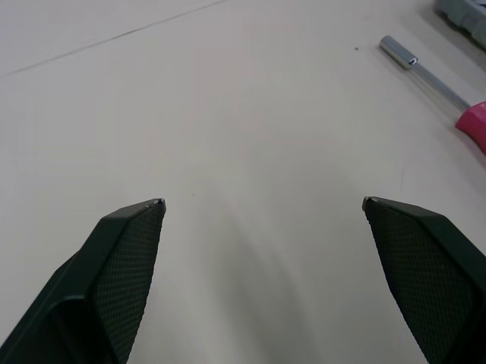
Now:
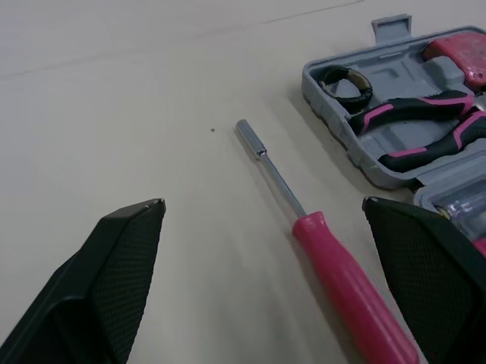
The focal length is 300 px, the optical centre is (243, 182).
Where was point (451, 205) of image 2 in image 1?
out of view
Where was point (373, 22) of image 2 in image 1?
out of view
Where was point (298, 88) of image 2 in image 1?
[431, 3]
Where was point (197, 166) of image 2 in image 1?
[353, 78]
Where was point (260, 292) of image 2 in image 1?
[443, 168]
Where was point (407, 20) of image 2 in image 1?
out of view
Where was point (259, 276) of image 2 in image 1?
[438, 157]
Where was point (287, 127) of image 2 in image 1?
[427, 40]
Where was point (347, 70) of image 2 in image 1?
out of view
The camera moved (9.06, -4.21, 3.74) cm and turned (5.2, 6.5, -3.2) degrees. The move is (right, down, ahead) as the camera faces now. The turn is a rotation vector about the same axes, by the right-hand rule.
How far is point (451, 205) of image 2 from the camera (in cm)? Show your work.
Same point in image 1: out of view, so can't triangulate
Estimated depth ≈ 17.5 cm
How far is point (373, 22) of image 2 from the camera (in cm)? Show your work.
Same point in image 1: out of view, so can't triangulate
Estimated depth ≈ 24.6 cm
